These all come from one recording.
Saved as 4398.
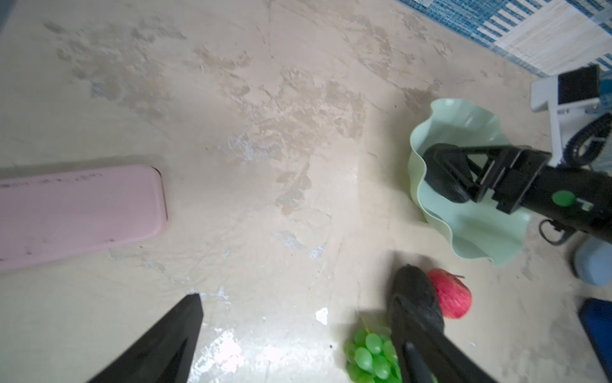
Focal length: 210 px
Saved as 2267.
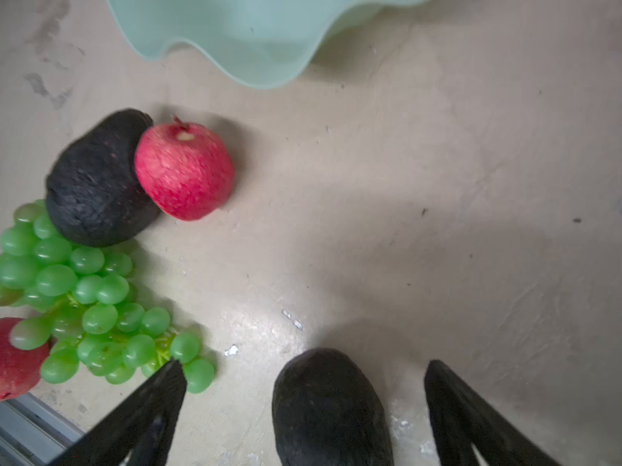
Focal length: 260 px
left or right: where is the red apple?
left
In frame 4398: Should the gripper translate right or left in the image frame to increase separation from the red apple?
left
